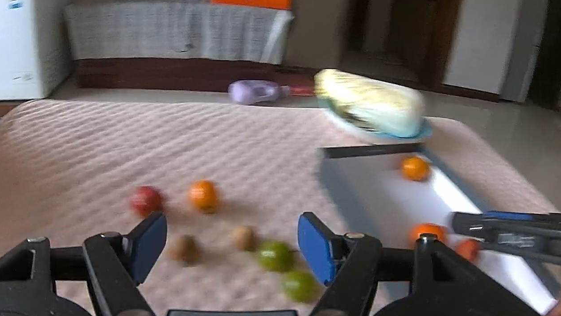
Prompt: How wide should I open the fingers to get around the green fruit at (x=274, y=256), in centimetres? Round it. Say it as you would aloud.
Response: Three centimetres.

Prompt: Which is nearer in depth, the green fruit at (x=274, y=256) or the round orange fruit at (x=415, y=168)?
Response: The green fruit.

